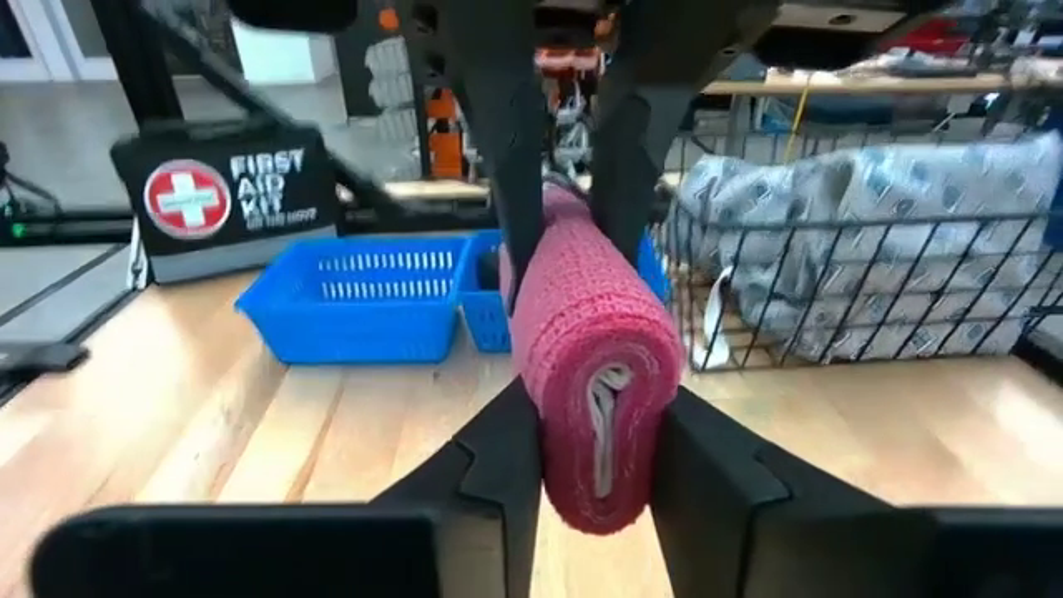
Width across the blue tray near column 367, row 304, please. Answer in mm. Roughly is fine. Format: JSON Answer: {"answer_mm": 152}
